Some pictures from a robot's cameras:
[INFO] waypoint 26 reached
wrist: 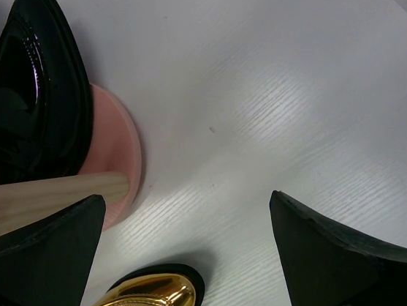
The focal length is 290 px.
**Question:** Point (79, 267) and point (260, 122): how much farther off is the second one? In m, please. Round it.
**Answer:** ~0.17 m

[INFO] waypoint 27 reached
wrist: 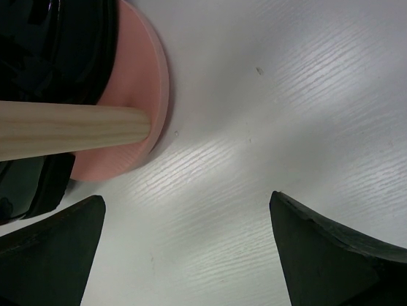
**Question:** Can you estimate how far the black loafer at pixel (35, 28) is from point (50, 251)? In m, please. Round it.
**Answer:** ~0.17 m

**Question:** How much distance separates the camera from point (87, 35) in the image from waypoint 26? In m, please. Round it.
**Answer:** ~0.33 m

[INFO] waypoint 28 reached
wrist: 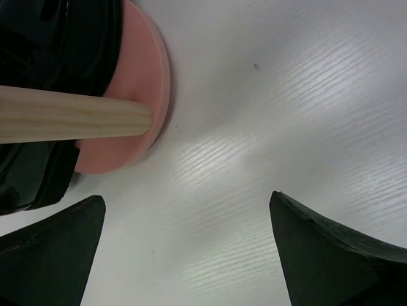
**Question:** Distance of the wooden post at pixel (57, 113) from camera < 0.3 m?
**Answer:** yes

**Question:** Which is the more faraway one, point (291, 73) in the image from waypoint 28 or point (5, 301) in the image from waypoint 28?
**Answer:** point (291, 73) in the image from waypoint 28

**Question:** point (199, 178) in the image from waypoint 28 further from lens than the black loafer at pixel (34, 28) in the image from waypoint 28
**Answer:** yes

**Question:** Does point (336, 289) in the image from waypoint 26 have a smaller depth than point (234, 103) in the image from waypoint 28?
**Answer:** yes

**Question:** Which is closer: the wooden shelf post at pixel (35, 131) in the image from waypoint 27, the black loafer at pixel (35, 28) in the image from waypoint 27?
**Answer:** the wooden shelf post

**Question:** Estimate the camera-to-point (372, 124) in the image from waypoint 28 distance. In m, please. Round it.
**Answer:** ~0.22 m

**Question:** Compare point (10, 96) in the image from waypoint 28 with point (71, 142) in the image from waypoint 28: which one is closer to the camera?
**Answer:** point (10, 96) in the image from waypoint 28

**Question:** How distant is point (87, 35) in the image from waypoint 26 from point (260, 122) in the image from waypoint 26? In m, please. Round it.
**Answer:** ~0.22 m

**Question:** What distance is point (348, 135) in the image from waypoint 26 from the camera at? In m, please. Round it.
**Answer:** ~0.27 m

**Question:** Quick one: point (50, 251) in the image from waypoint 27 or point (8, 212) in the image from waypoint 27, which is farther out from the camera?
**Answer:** point (8, 212) in the image from waypoint 27

